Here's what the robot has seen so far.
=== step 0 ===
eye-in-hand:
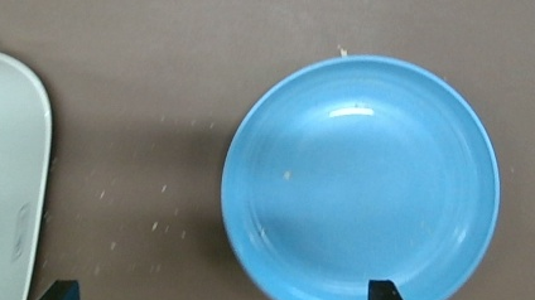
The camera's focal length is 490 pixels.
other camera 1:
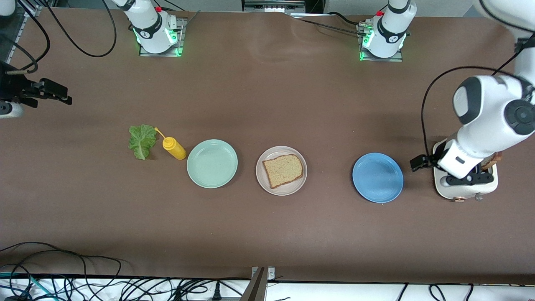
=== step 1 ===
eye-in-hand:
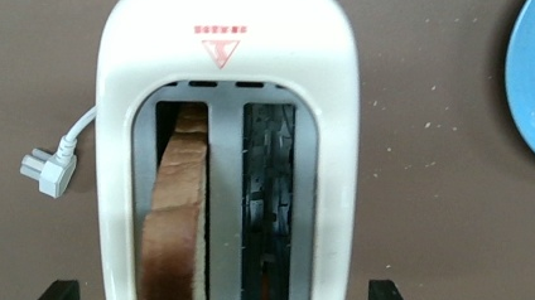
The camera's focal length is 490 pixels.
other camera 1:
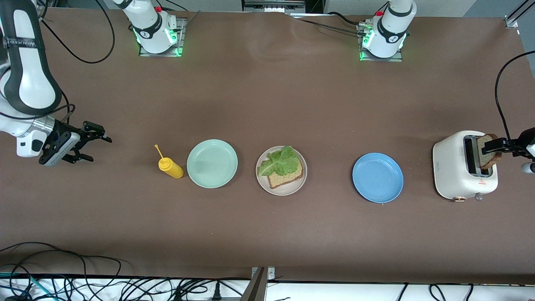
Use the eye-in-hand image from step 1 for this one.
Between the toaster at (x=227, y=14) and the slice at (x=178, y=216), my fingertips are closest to the slice.
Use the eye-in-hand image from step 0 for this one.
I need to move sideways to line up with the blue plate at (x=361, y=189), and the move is 9cm to the right.
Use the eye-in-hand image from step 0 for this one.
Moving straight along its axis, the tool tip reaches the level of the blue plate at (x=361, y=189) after 20cm.
